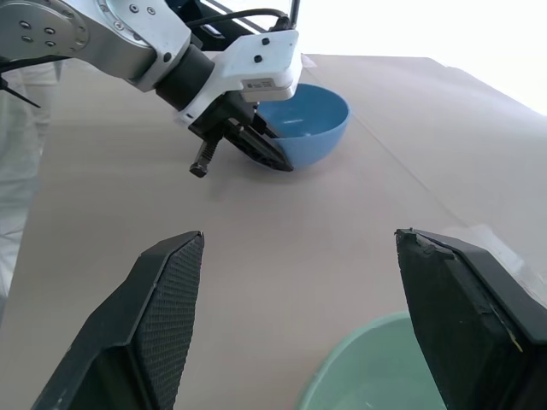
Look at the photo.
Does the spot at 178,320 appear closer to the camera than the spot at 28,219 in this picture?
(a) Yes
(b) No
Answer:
a
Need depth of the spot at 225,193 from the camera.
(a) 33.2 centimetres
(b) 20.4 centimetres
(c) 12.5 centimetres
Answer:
a
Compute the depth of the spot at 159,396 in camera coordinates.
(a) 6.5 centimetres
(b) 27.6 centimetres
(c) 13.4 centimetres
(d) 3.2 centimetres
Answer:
a
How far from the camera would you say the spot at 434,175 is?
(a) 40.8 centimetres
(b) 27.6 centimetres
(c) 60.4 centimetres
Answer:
a
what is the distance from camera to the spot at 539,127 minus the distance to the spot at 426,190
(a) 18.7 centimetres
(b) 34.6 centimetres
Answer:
a
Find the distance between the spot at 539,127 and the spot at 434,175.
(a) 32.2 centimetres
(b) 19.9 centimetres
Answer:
a
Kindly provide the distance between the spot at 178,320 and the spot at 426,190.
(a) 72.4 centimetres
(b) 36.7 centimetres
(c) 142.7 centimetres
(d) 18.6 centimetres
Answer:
b
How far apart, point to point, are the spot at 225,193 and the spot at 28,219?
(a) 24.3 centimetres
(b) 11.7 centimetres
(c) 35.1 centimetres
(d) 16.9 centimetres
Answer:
d
